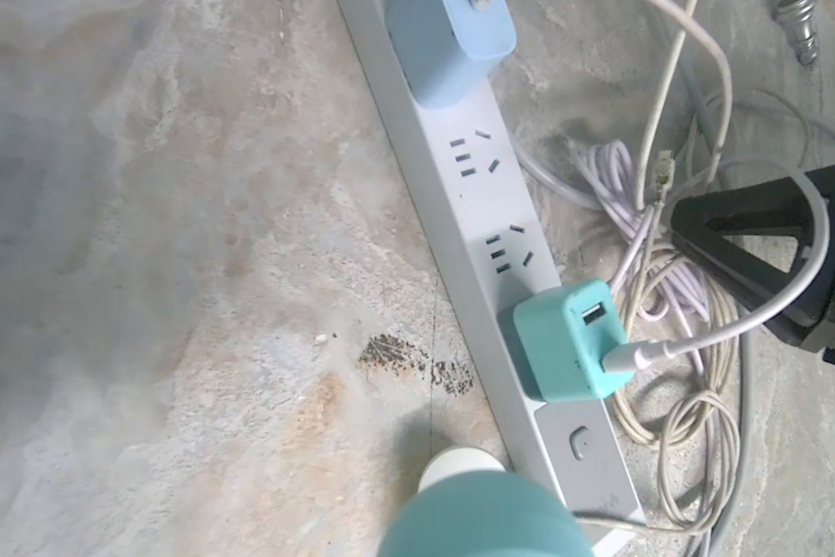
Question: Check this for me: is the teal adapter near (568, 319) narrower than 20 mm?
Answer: no

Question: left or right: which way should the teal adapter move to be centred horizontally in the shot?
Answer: left

